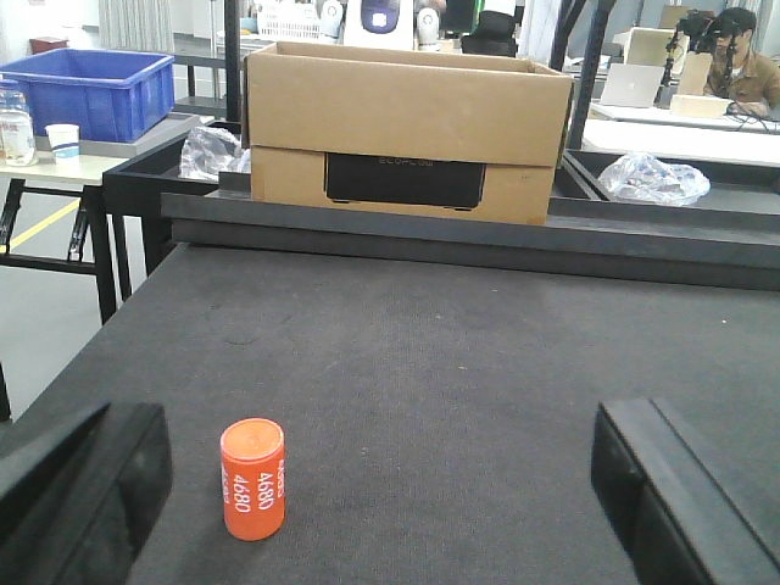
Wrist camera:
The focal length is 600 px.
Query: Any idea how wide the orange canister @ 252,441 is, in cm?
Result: Around 4.3 cm
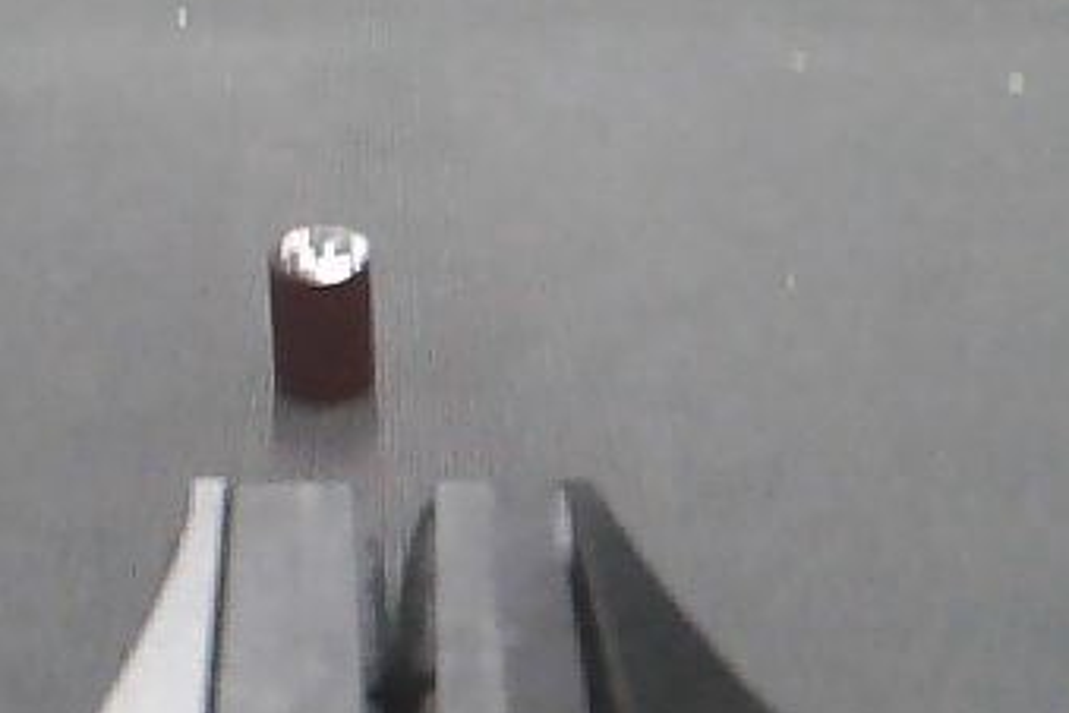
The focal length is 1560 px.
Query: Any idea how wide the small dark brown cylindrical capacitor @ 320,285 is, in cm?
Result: Around 2.7 cm
